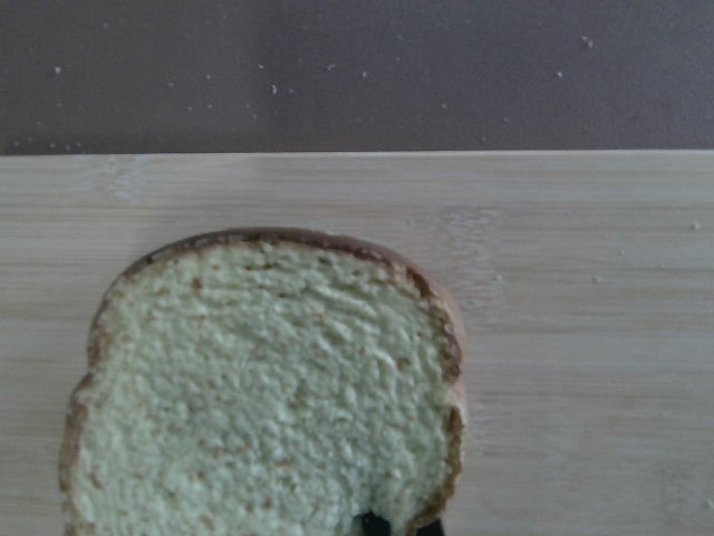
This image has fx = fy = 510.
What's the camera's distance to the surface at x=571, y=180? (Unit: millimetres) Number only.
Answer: 167
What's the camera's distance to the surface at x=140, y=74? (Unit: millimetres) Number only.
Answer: 184
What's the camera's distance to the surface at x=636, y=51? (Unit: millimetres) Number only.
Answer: 174
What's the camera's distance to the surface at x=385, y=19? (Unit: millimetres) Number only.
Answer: 179
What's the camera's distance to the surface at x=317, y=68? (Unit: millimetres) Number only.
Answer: 181
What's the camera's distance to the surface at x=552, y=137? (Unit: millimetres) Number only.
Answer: 176
